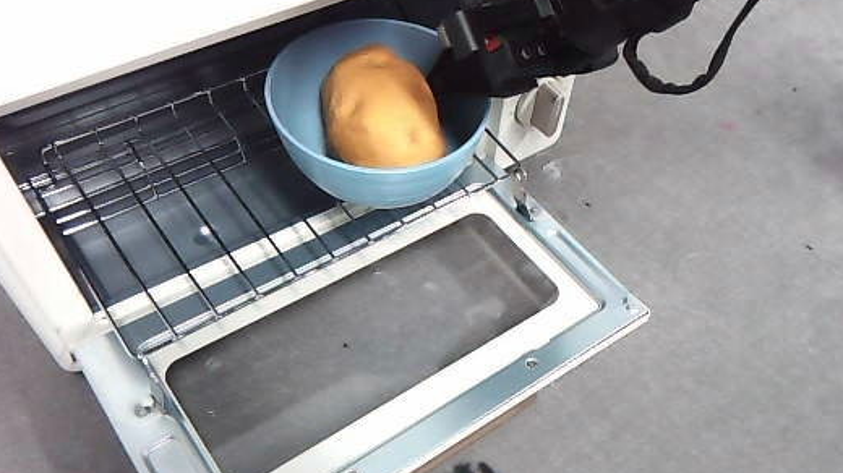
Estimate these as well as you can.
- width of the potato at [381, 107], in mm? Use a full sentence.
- The potato at [381, 107] measures 61 mm across.
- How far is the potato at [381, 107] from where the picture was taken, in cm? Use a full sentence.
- The z-distance from the camera to the potato at [381, 107] is 39.2 cm.
